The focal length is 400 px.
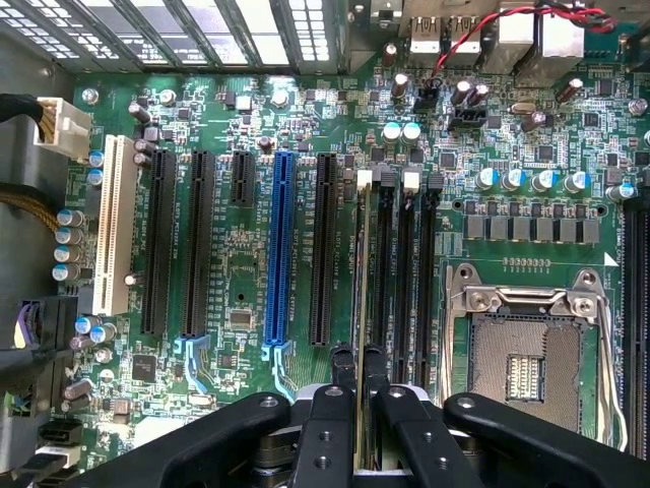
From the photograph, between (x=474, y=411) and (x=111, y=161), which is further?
(x=111, y=161)

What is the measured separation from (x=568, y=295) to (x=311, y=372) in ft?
0.41

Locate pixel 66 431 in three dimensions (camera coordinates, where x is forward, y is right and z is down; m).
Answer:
(0.191, -0.125, 0.089)

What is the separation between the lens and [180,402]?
0.640 feet

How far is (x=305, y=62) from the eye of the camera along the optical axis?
18.9 cm

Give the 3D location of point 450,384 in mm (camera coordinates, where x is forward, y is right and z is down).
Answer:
(181, 57, 62)

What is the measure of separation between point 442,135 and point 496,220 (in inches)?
1.88

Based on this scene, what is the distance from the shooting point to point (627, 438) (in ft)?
0.58

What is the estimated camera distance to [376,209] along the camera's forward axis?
0.19 m

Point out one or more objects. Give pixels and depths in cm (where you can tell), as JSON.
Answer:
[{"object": "ram", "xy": [360, 295]}, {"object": "motherboard", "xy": [233, 305], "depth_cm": 19.6}, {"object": "open processor socket", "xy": [522, 356], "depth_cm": 18.2}]

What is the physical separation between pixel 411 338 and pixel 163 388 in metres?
0.12

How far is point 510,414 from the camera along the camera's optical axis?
97mm

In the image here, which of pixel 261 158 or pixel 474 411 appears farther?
pixel 261 158

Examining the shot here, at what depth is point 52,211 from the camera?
0.20 m

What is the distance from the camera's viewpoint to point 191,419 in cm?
19.5

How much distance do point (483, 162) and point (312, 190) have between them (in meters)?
0.08

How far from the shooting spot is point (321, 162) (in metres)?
0.19
